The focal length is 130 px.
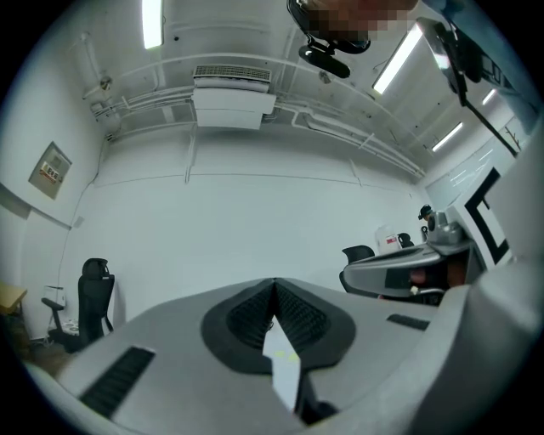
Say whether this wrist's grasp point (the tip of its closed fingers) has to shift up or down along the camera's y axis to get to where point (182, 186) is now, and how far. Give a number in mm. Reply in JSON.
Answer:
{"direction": "up", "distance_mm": 296}

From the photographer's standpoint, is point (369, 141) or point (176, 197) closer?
point (176, 197)

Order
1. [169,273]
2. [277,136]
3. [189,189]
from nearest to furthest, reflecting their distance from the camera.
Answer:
[169,273]
[189,189]
[277,136]

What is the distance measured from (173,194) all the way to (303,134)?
1.60 metres

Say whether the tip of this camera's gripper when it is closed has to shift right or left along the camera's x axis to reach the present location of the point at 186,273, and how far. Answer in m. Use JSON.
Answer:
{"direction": "left", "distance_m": 0.561}

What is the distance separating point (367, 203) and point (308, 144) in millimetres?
998

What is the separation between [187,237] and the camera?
76.1cm

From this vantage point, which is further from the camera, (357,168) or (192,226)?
(357,168)

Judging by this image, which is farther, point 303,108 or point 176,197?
point 303,108

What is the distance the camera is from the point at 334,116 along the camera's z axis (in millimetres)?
1406

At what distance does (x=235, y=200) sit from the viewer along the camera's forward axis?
94.4 centimetres

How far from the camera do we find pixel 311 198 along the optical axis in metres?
1.11

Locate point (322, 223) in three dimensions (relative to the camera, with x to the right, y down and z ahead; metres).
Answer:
(0.405, 0.055, 1.034)

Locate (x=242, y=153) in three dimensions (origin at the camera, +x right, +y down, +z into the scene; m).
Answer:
(-0.305, -0.612, 1.145)

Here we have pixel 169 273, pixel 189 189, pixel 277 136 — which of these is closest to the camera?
pixel 169 273

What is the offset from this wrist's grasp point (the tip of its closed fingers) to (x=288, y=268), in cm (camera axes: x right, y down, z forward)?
(8.9, 30.2, 71.6)

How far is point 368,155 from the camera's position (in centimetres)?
175.9

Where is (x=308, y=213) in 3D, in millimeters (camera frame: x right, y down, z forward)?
(288, -24, 1038)

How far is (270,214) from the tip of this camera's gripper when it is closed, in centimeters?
85.2

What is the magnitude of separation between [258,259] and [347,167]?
149.7 centimetres

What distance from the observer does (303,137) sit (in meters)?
1.46

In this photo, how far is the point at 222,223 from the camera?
2.803 ft

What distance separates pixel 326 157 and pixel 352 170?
387 millimetres

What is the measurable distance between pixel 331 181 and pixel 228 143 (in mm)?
1148

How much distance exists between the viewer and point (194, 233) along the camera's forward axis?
0.78m

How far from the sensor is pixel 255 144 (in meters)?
1.23

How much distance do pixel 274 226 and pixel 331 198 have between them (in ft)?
2.10
